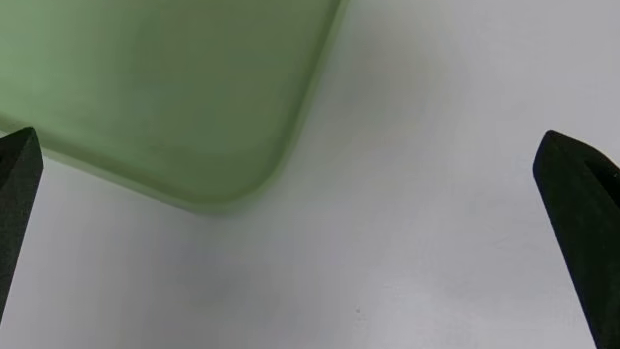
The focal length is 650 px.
Operator: The surface at (323, 15) — depth? Answer in a sentence.
Robot: From the lens, the surface at (323, 15) is about 0.263 m away.
Operator: Tell me the distance from the viewpoint to the surface at (433, 332). Answer in a sentence.
Robot: Relative to the camera, the surface at (433, 332) sits at a depth of 0.264 m.
Operator: what depth is the surface at (444, 56) at
Answer in a sentence.
Robot: Measured from the camera, the surface at (444, 56) is 0.264 m away.
Operator: The surface at (318, 110) — depth? Answer in a sentence.
Robot: The surface at (318, 110) is at a depth of 0.264 m.
Operator: Estimate the camera's range to the surface at (81, 281). Answer in a sentence.
Robot: The range from the camera to the surface at (81, 281) is 0.266 m.
Operator: Could you estimate how far the surface at (514, 22) is from the camera? Answer in a sentence.
Robot: Relative to the camera, the surface at (514, 22) sits at a depth of 0.263 m.
Operator: What's the spatial distance between the surface at (81, 281) and the surface at (611, 18)? Answer in a sentence.
Robot: The real-world distance between the surface at (81, 281) and the surface at (611, 18) is approximately 0.235 m.
